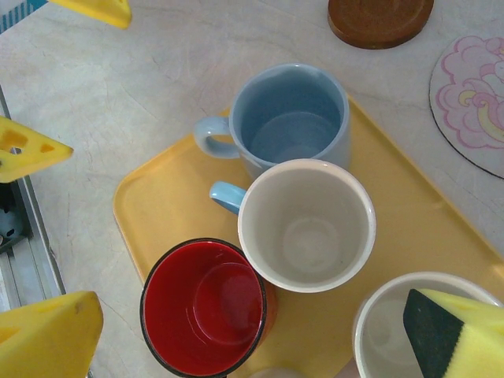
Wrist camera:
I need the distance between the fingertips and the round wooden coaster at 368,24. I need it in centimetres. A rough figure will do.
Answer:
35 cm
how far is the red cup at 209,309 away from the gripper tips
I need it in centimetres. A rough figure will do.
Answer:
20 cm
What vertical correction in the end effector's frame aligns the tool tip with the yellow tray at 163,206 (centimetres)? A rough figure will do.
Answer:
down by 9 cm
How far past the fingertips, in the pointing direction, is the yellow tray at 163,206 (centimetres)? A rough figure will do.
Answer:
22 cm
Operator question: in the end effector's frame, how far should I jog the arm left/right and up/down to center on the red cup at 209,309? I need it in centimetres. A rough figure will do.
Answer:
left by 4 cm, down by 15 cm
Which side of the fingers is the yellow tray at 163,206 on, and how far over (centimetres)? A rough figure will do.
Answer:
left by 9 cm
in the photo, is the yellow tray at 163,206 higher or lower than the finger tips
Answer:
higher
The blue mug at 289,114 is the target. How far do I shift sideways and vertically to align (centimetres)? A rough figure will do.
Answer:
right by 4 cm, up by 0 cm
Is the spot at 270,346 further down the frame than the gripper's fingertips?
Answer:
yes
